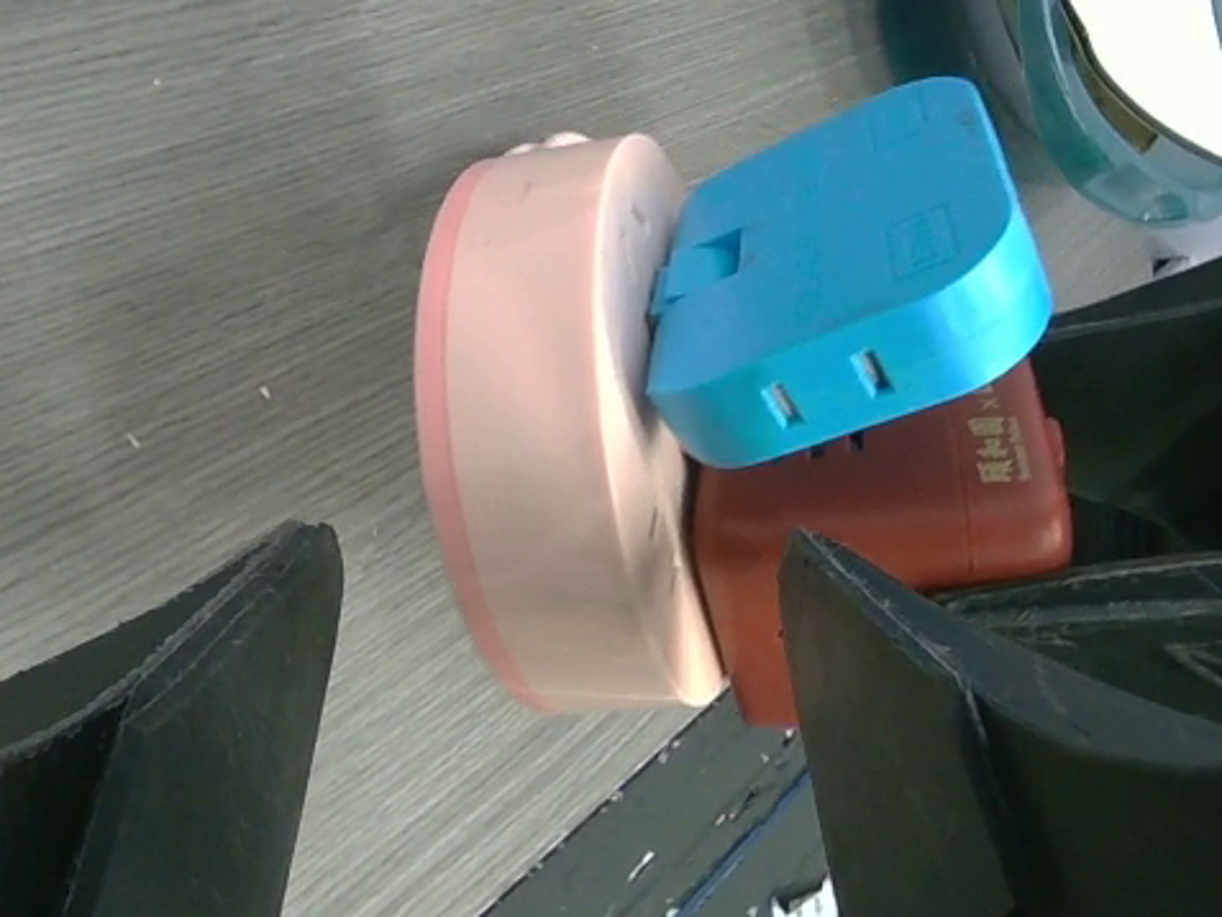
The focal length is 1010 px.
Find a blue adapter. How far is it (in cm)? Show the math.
Pixel: (851, 280)
Edge pixels: (654, 343), (1020, 209)
Span in pixels = √((1020 - 654)² + (343 - 209)²) = 390 px
Physical span ≈ 5.2 cm
Distance from the camera = focal length × physical span / span in pixels = 1010 × 5.2 / 390 = 13.5 cm
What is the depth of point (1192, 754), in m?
0.063
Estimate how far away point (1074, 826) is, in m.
0.064
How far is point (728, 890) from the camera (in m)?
0.377
